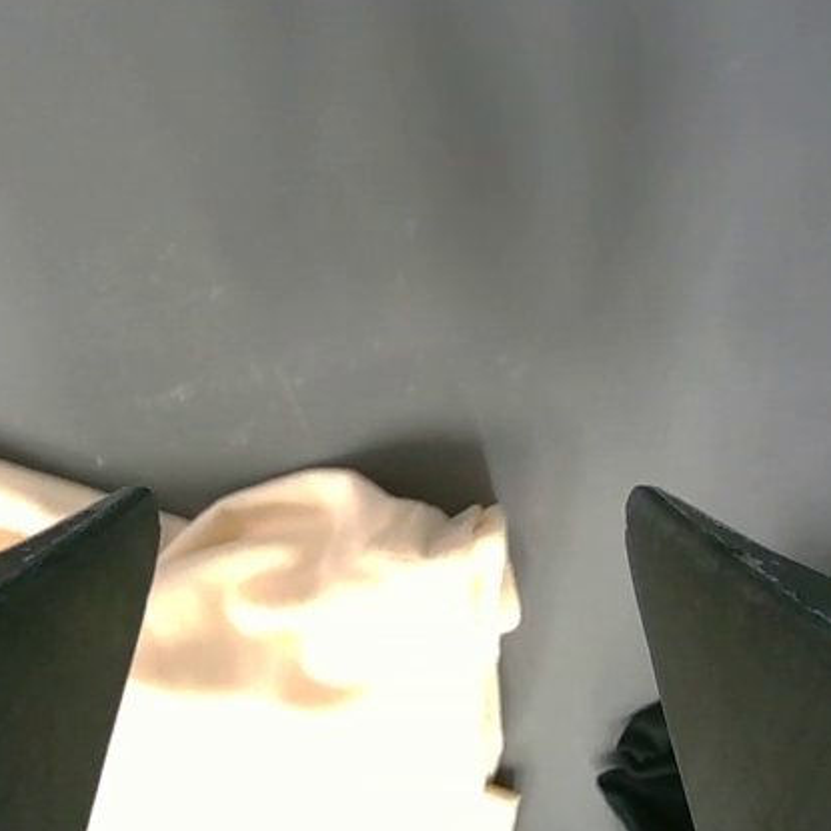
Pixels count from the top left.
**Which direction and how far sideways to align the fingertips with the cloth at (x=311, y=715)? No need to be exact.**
left by 3 cm

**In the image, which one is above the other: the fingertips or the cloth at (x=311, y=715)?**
the fingertips

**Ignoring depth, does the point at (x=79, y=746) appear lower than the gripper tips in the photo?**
yes

